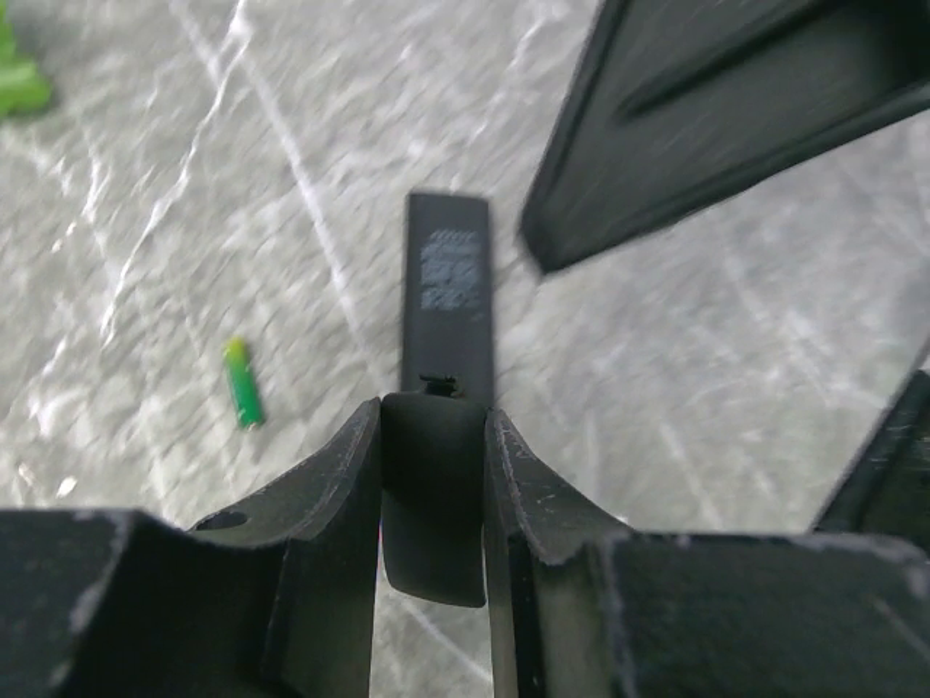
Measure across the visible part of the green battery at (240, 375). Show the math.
Actual size ≈ 4.4 cm
Edges: (232, 339), (253, 427)
Apparent size = √((253 - 232)² + (427 - 339)²) = 90 px
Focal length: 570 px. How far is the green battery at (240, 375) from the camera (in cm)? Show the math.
Distance from the camera = focal length × actual size / apparent size = 570 × 4.4 / 90 = 27.9 cm
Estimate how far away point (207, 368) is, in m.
0.27
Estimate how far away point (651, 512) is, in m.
0.27
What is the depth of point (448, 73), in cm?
36.2
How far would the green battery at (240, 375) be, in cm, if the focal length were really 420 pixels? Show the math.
Distance from the camera = focal length × actual size / apparent size = 420 × 4.4 / 90 = 20.5 cm
